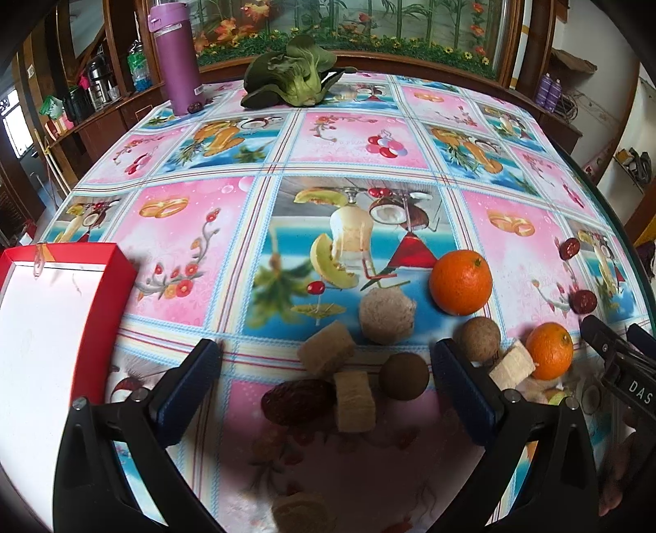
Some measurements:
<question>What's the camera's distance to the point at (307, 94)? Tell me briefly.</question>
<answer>Looking through the camera, the point at (307, 94) is about 260 millimeters away.</answer>
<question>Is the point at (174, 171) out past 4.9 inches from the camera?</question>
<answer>Yes</answer>
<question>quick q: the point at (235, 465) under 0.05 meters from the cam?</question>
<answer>No</answer>
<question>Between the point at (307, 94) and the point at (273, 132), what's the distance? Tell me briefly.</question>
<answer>The point at (273, 132) lies at a distance from the point at (307, 94) of about 84 millimeters.</answer>
